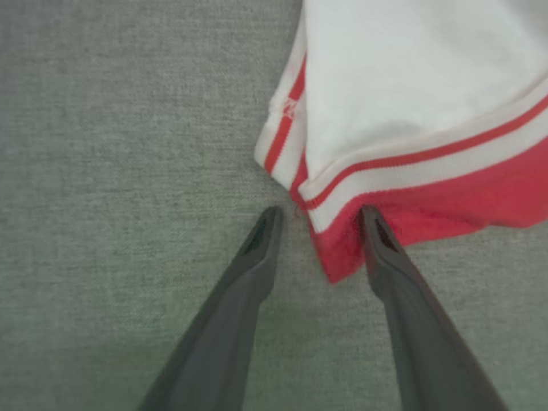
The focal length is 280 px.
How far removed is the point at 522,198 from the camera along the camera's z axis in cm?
8.5

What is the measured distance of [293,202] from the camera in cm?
9.2

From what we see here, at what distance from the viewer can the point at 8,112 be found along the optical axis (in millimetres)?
97

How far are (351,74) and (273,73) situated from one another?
1.00 inches

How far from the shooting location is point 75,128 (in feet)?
0.314

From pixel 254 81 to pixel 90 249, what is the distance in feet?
0.252

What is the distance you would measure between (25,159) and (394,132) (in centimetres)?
12.1

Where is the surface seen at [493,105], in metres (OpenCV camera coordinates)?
(0.075, -0.034, 0.084)

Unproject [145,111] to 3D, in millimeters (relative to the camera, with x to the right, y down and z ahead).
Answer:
(-41, -31, 94)

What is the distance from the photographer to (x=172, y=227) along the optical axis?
9.5cm

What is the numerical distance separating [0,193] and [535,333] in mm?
195

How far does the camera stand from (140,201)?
0.095 meters

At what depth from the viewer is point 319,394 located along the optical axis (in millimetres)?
98

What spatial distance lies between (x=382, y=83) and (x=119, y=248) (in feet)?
0.333

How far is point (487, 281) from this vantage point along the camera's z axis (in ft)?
0.296

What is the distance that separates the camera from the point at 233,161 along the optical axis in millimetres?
93

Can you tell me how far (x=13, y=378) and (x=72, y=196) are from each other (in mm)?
68

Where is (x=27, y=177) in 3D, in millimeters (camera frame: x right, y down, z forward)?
(-80, -9, 98)
